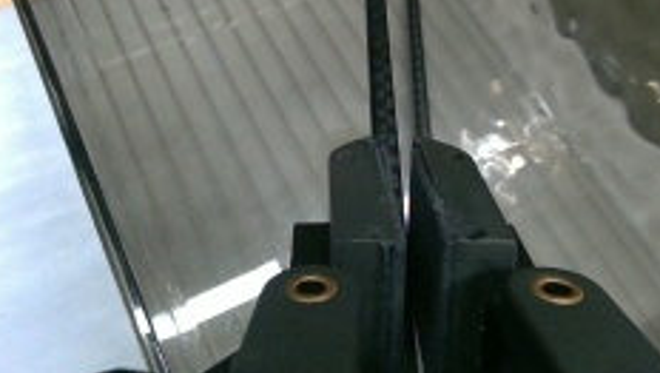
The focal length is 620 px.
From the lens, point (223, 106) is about 22 cm away.
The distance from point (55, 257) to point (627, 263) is 19 cm.
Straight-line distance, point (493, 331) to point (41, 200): 18 cm.
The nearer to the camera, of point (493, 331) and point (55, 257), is point (493, 331).
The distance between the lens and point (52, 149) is 22 cm.
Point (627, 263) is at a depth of 21 cm.
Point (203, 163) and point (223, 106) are 2 cm apart.
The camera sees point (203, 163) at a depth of 21 cm.
